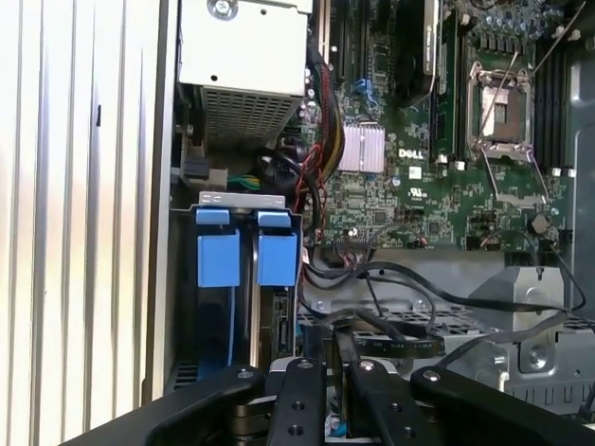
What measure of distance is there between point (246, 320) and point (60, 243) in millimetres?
202

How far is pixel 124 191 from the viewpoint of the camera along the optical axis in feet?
1.068

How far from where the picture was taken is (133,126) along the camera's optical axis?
329mm

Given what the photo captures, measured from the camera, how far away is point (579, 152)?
1.308ft

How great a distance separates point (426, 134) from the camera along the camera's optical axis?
1.202 ft

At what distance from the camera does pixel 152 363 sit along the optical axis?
0.172 metres

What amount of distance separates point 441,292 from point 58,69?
396 millimetres

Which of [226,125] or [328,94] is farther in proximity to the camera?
[328,94]

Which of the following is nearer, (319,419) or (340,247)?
(319,419)

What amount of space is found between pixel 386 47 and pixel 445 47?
57 mm

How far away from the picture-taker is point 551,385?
0.301 meters

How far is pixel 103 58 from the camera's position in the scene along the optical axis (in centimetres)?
32.3

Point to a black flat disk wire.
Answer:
(392, 347)

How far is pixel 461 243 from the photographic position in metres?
0.379

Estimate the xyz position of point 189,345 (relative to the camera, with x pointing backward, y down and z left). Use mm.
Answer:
(-313, 103, 90)

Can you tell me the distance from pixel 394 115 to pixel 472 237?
0.475 feet

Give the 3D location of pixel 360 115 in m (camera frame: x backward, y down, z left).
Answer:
(-0.350, -0.101, -0.059)

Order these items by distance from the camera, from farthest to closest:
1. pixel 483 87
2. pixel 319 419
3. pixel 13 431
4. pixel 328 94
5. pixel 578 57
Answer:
pixel 578 57, pixel 483 87, pixel 13 431, pixel 328 94, pixel 319 419
